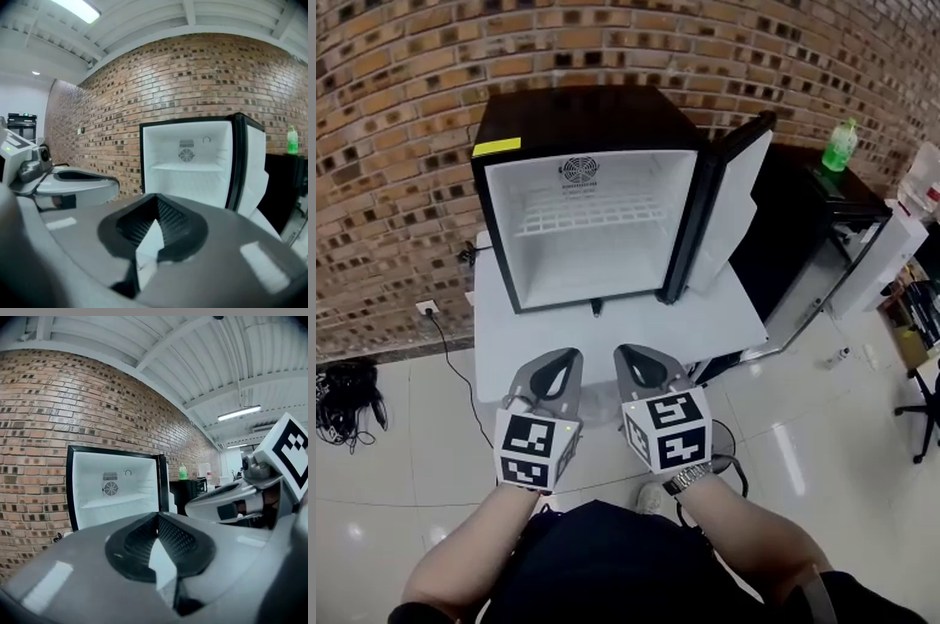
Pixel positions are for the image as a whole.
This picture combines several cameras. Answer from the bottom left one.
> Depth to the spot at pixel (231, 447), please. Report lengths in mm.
About 4162 mm.
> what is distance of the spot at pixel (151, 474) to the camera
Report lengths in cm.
About 49.9 cm.
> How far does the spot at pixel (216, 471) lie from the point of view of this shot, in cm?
About 374.2 cm.
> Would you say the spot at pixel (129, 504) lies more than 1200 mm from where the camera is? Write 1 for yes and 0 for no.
0
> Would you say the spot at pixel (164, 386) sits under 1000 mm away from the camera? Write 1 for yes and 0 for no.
0
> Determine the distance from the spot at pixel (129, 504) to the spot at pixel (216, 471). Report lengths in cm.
About 442.8 cm.
